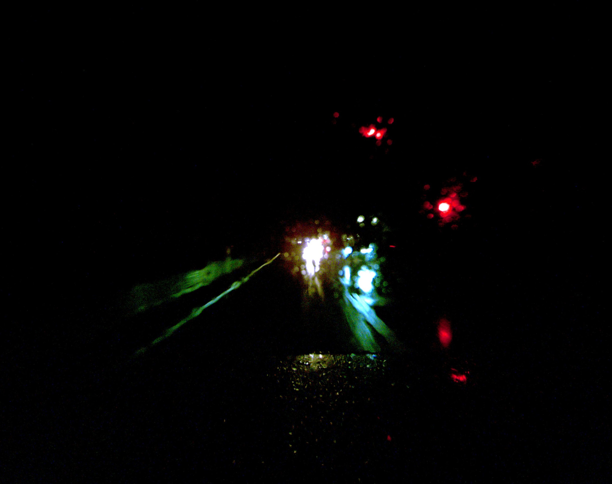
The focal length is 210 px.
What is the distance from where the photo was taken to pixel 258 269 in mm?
12094

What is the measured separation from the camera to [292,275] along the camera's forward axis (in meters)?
10.3

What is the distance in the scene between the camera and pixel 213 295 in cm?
646

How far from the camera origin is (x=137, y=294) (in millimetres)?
4085

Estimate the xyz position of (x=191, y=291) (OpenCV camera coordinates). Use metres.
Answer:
(-3.27, 1.32, 6.08)

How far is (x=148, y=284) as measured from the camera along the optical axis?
436 cm

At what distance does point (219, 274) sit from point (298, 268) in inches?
212

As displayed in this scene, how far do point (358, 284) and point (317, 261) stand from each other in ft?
27.9

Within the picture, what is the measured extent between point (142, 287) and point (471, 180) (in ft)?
42.9

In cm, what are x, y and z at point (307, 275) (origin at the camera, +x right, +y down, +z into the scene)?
(-1, 145, 1021)

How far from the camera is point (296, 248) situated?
1473 inches

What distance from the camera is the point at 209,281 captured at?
718 cm

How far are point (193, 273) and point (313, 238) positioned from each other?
42147 mm

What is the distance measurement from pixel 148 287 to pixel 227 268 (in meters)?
4.35

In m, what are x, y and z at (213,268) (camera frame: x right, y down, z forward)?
(-3.37, 0.86, 7.74)

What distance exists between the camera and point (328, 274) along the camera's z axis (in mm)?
10434

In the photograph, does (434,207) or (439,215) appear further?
(434,207)

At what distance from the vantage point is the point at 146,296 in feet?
14.1

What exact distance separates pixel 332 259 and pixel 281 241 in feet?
54.4
